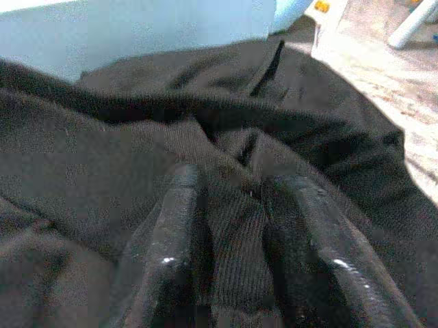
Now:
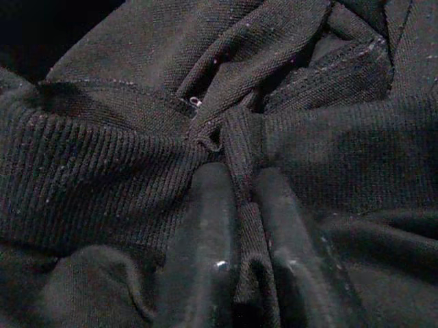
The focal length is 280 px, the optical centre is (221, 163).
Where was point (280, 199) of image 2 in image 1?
moved
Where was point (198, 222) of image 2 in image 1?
on the gripper
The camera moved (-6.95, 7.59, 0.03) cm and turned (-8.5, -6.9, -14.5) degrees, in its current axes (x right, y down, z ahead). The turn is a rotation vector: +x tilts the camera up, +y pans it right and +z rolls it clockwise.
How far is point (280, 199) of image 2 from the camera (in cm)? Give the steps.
Same point in image 1: it moved, so can't triangulate
Depth: about 6.9 cm
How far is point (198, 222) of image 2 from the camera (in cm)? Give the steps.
Same point in image 1: it moves with the camera, so can't triangulate
Depth: about 6.2 cm
